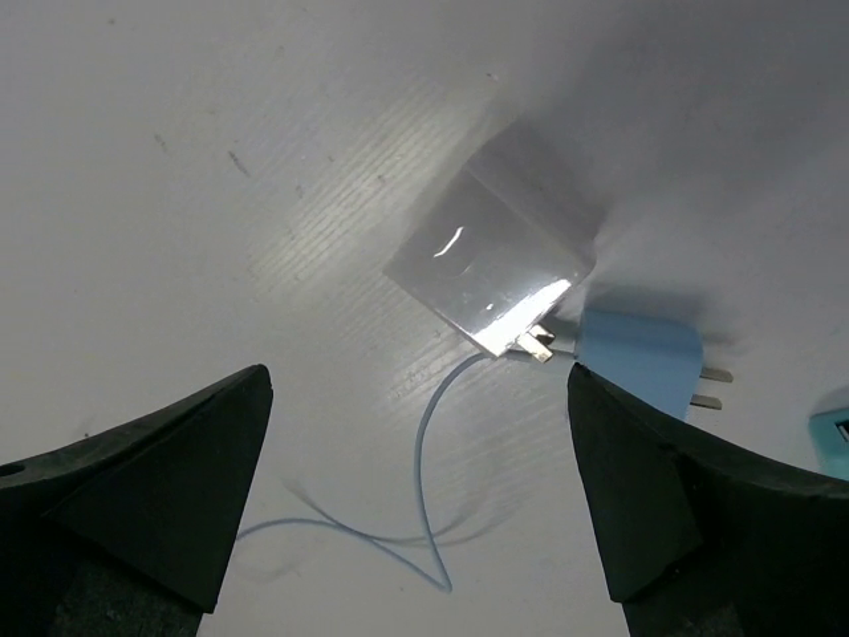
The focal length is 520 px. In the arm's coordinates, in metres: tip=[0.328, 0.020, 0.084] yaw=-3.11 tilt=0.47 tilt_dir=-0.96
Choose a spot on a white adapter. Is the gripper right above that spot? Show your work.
White adapter: at (499, 251)
Going straight down, the gripper lands at: (459, 303)
Error right in the image ≈ 0.014 m
Error up in the image ≈ 0.022 m
Image right, in the arm's axes = (cos(yaw), sin(yaw)) = (cos(-3.11), sin(-3.11)) = (-1.000, -0.032)
Image up, in the arm's axes = (-sin(yaw), cos(yaw)) = (0.032, -1.000)
Move = error right × image right + error up × image up = 0.014 × (-1.000, -0.032) + 0.022 × (0.032, -1.000) = (-0.013, -0.022) m
New position = tip + move = (0.328, 0.020) + (-0.013, -0.022) = (0.315, -0.002) m
Length of the move = √((-0.013)² + (-0.022)²) = 0.026 m
Lined up (within 0.02 m)? 0.026 ≥ 0.02, so no
